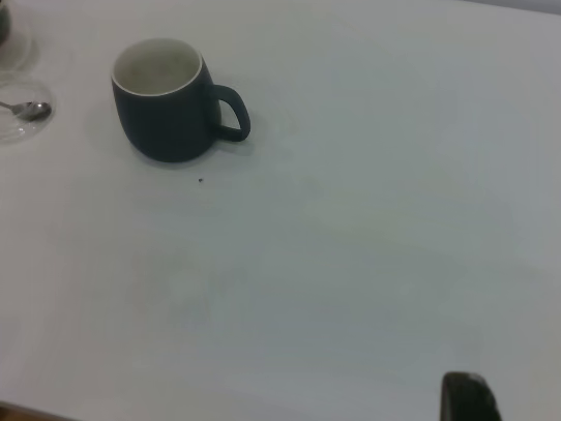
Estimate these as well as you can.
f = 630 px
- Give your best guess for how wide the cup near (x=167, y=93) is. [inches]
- 3.6 inches
